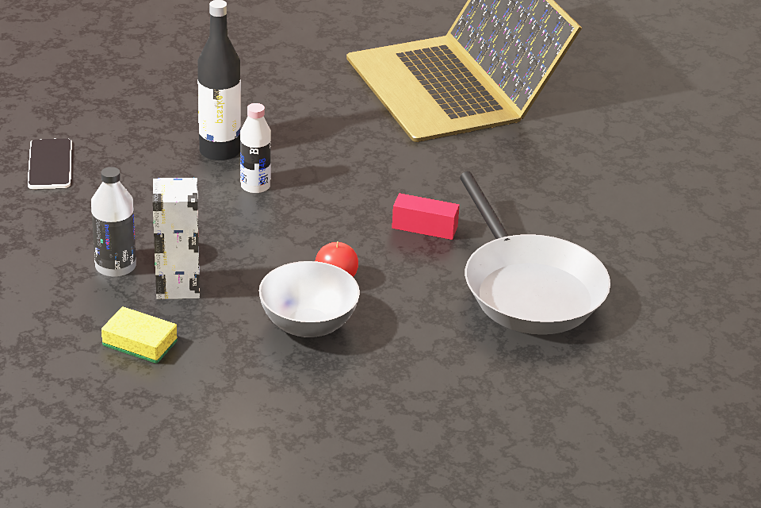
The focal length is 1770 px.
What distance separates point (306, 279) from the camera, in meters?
Approx. 2.89 meters

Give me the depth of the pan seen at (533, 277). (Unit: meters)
Approx. 2.98 meters

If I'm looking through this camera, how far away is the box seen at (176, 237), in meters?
Approx. 2.82 meters

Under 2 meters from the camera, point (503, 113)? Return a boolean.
False

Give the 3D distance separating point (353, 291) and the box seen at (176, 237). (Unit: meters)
Approx. 0.30 meters

